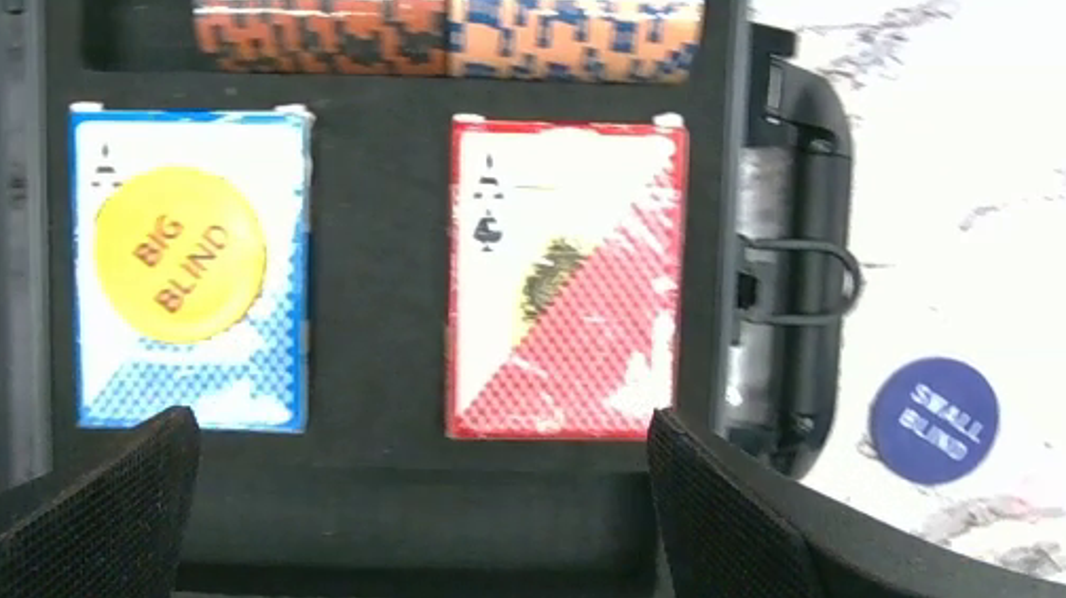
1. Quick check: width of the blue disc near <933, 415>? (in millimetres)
47 millimetres
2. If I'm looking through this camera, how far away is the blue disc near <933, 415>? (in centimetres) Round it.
31 centimetres
